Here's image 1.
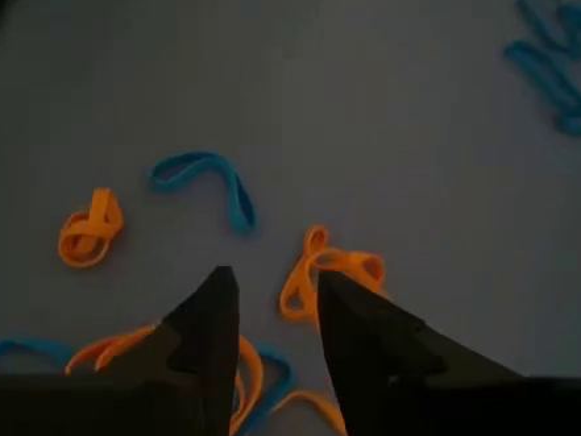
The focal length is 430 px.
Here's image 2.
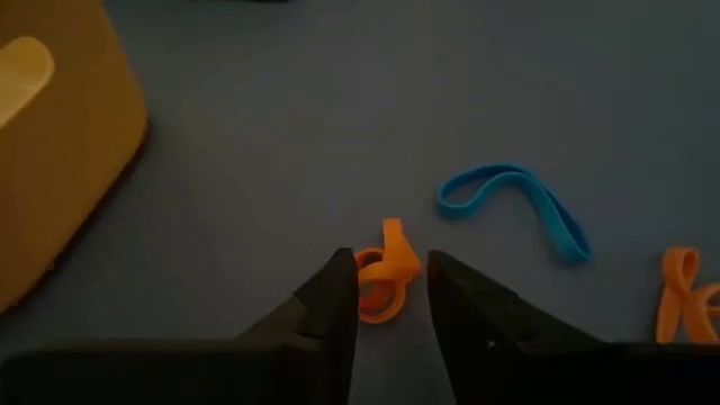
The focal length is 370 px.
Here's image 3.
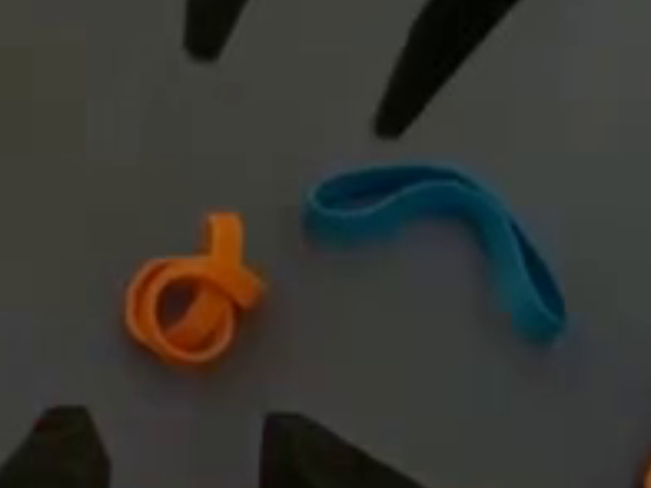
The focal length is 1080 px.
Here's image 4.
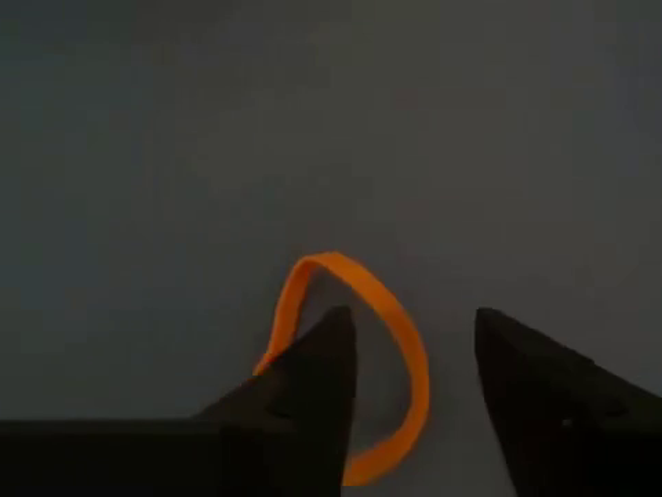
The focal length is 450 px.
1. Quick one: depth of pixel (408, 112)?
The camera is 13.6 cm from pixel (408, 112).
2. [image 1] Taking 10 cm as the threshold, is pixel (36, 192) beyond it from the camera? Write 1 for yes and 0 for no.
1
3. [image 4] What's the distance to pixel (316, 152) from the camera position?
Pixel (316, 152) sits about 13.6 cm away.
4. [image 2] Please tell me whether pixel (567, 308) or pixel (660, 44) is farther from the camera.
Pixel (660, 44) lies farther out.
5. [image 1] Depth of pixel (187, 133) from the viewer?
Its depth is about 22.0 cm.
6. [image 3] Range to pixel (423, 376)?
Looks like 21.6 cm.
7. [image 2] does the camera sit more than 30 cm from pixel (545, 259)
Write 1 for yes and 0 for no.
0
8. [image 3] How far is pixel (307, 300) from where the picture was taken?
Approximately 22.3 cm.
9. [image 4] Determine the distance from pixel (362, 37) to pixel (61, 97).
Roughly 9.0 cm.
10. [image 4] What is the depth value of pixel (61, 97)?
About 13.8 cm.
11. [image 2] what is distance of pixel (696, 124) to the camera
Roughly 16.5 cm from the viewpoint.
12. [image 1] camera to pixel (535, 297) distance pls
Estimated at 24.2 cm.
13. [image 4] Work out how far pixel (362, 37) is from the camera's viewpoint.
It's about 13.8 cm away.
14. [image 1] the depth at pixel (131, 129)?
Its depth is about 21.1 cm.
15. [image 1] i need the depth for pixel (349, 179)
23.8 cm from the camera.
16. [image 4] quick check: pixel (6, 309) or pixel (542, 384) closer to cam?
Should be pixel (542, 384).
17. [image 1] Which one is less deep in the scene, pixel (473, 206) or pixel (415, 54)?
That would be pixel (473, 206).
